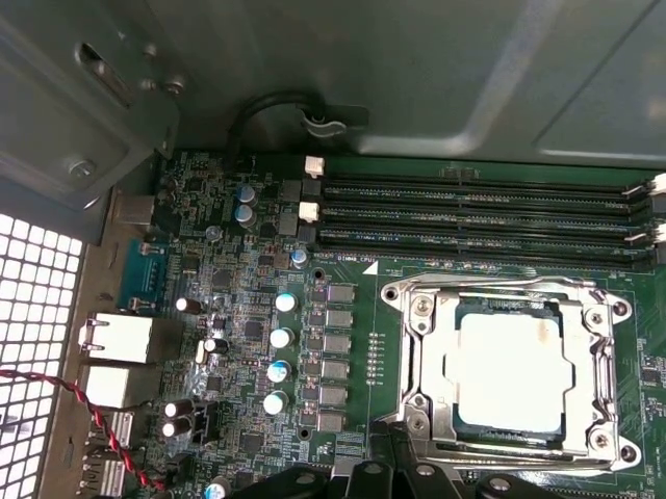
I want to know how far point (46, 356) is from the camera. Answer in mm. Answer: 140 millimetres
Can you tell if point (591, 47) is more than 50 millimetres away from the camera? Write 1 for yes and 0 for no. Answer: 1
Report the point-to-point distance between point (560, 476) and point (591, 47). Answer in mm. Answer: 151 millimetres
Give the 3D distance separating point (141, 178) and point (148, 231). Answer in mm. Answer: 25 millimetres
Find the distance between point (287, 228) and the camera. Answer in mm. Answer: 185 millimetres
